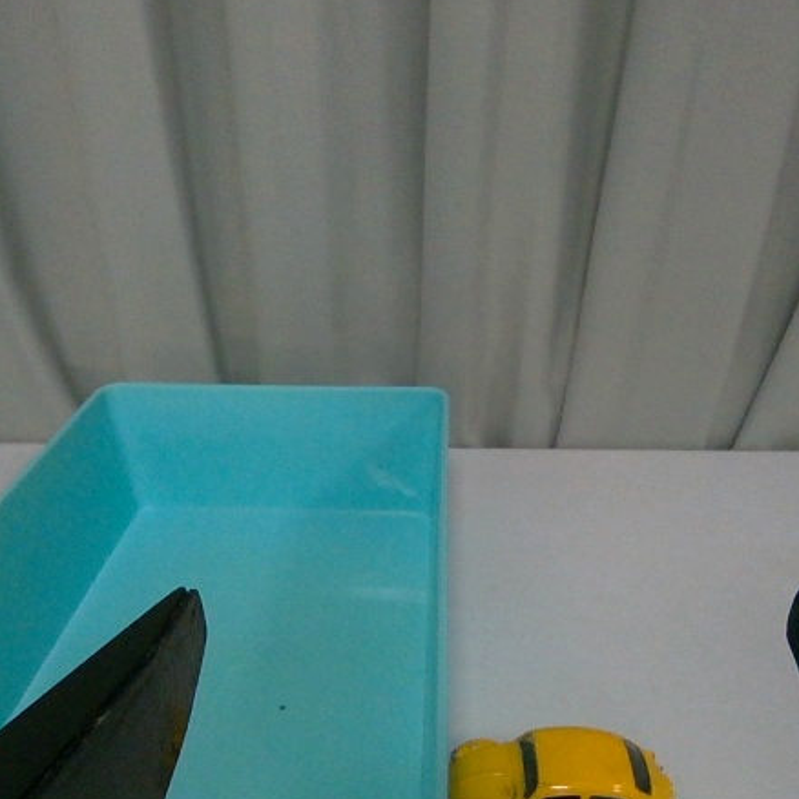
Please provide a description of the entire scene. An open turquoise bin stands on the left of a white surface, and a yellow toy car is partly visible to the right of it at the bottom of the view. Pale grey curtains hang in folds across the background. Dark gripper fingers appear at the lower left and at the right edge.
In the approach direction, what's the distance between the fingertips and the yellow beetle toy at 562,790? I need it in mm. For the fingertips to be even with the yellow beetle toy at 562,790, the arm must advance 116 millimeters.
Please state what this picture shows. The picture shows an empty turquoise bin beside a yellow toy car on a white surface, with dark gripper fingers visible at the edges.
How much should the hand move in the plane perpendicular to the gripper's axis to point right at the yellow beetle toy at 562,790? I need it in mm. The horizontal and vertical correction to target the yellow beetle toy at 562,790 is 52 millimeters right and 216 millimeters down.
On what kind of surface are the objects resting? A plain white surface
